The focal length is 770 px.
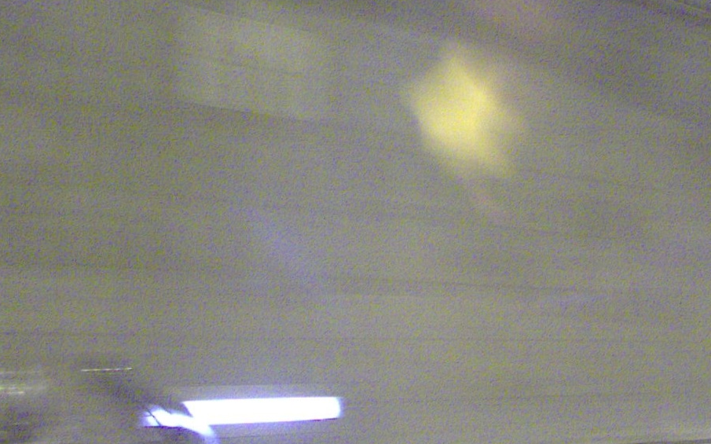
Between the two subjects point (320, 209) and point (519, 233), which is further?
point (519, 233)

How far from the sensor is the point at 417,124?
711 centimetres

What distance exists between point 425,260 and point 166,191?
2.29 m

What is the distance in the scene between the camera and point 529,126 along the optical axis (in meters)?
7.64

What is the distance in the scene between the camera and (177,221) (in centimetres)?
630

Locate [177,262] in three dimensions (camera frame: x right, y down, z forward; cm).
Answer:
(-135, 32, 624)

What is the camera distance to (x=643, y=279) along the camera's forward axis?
8.14 metres

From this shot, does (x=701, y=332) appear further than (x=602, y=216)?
Yes

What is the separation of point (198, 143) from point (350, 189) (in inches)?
50.9

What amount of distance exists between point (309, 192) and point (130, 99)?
150cm

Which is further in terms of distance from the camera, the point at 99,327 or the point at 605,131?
the point at 605,131

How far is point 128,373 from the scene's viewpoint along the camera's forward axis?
19.8 feet

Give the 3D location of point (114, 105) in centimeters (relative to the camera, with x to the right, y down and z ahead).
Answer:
(-172, -79, 611)

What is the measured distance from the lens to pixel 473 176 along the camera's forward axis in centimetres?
727

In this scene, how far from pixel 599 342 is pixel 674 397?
134 centimetres

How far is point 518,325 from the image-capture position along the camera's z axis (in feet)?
24.5

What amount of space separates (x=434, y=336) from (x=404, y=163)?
5.00 feet

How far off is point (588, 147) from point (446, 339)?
2.48 metres

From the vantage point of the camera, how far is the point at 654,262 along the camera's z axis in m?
8.17

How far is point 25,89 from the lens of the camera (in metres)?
5.96

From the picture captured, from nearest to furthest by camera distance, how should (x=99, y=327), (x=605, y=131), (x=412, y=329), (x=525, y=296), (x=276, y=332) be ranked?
1. (x=99, y=327)
2. (x=276, y=332)
3. (x=412, y=329)
4. (x=525, y=296)
5. (x=605, y=131)

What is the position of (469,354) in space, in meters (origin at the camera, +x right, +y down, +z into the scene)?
(1.08, 1.20, 7.20)

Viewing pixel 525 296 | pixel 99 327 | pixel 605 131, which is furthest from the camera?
pixel 605 131
